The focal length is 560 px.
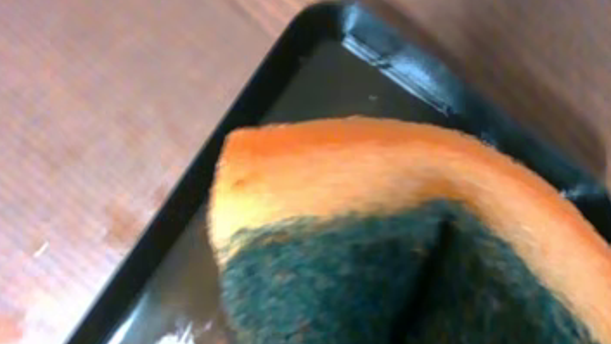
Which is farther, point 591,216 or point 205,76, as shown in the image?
point 205,76

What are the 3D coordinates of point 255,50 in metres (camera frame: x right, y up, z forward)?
(-0.025, 0.064, 0.309)

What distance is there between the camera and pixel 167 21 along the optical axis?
313mm

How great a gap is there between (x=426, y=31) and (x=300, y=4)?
70 mm

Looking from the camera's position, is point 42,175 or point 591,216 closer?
point 591,216

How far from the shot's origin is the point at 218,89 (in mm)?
309

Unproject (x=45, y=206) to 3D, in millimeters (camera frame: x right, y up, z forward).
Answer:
(-132, -19, 311)

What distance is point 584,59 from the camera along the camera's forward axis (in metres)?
0.302

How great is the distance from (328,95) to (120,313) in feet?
0.511

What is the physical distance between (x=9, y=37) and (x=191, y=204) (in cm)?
12.9

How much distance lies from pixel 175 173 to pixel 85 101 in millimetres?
59

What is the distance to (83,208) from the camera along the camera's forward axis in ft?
1.017

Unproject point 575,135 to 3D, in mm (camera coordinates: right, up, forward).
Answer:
(152, 21, 300)

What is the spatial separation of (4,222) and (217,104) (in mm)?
124

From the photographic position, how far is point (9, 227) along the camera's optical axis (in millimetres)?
311

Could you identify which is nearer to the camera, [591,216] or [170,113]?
[591,216]

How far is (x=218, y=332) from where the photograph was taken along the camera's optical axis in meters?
0.301

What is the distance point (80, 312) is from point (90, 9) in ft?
0.518

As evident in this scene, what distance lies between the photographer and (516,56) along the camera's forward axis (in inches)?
11.97

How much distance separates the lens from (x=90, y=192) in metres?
0.310

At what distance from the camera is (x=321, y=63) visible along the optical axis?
1.000 feet
